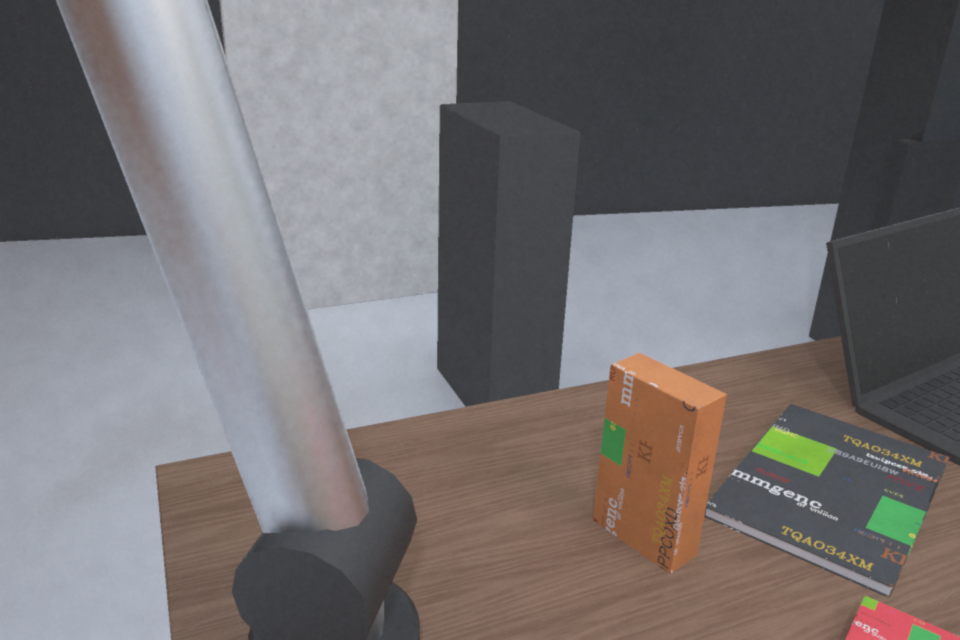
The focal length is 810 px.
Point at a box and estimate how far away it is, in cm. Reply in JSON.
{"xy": [657, 459], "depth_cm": 66.6}
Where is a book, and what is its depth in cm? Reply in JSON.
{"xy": [832, 496], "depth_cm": 77.6}
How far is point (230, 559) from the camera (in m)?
0.690
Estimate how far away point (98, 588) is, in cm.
179.6
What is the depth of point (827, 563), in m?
0.699
